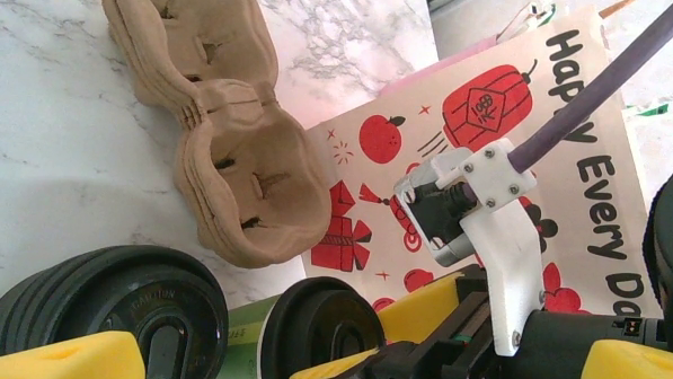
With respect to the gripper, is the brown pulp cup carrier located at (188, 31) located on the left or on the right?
Left.
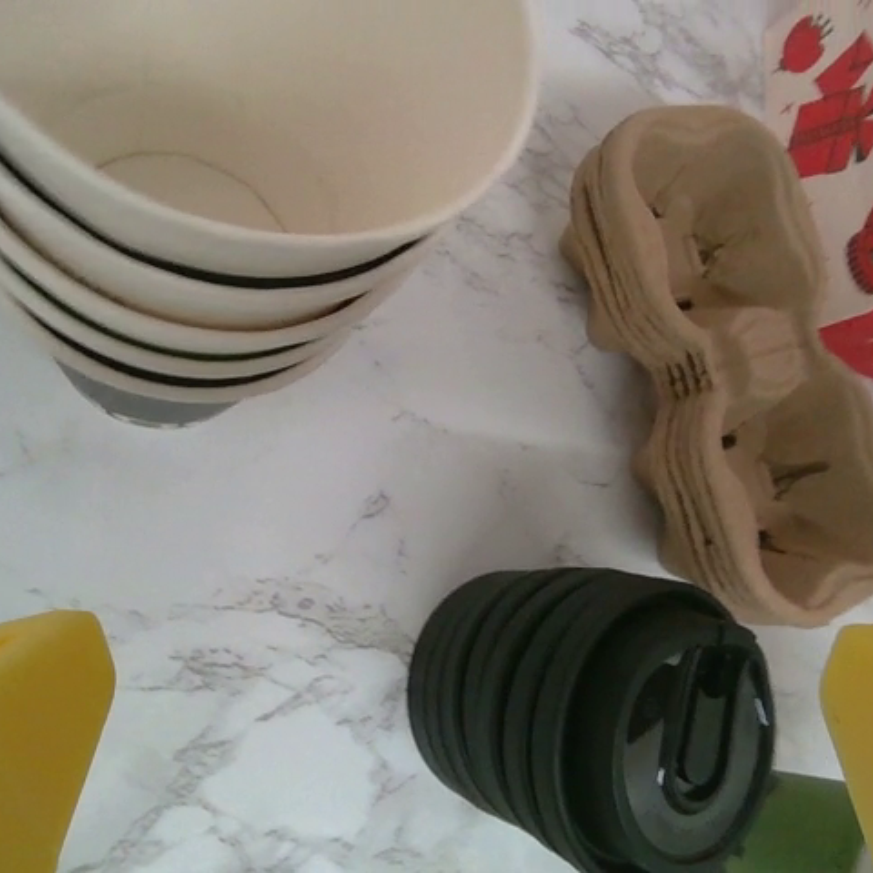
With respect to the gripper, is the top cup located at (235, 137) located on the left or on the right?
Left.
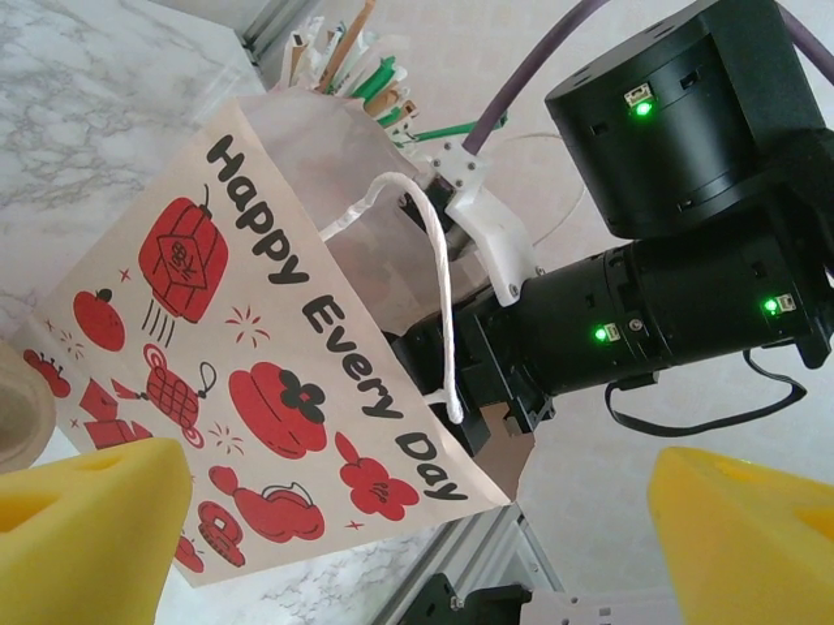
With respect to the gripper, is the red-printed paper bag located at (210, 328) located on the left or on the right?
Left.
